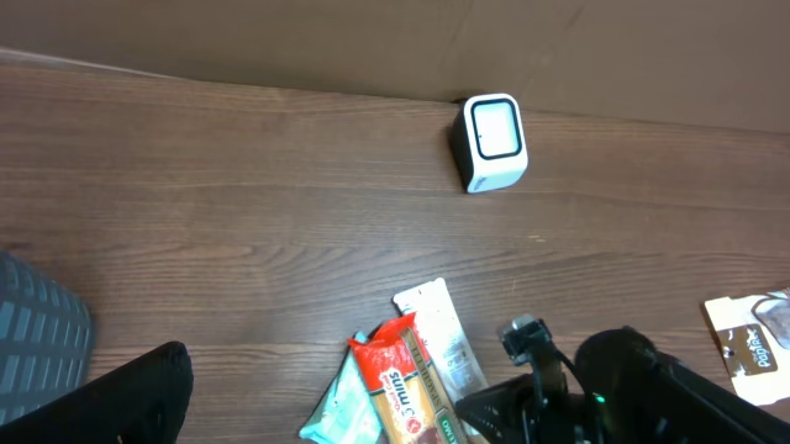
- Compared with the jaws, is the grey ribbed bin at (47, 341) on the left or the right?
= left
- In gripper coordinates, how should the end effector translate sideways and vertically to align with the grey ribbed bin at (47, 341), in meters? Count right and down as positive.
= [-0.315, 0.180]
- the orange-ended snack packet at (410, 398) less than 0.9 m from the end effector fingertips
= Yes.
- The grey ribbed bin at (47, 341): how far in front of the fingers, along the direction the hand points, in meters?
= 0.202
